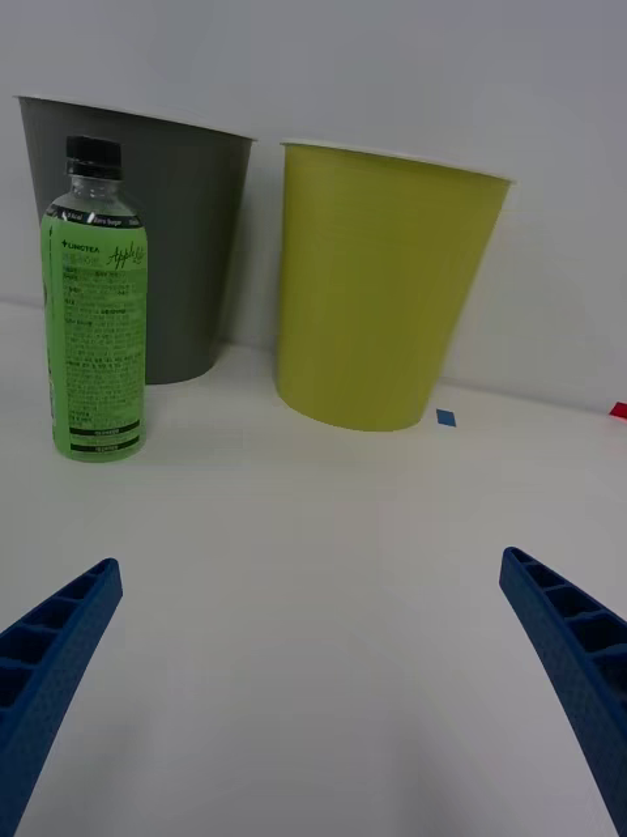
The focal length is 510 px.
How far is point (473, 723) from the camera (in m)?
0.229
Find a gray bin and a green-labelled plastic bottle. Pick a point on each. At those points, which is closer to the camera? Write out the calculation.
Gray bin: at (188, 196), depth ≈ 41.6 cm
Green-labelled plastic bottle: at (94, 259), depth ≈ 29.8 cm
Comparison: 29.8 < 41.6
Closer to the camera: green-labelled plastic bottle
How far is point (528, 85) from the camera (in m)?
0.489
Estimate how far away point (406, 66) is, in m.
0.490
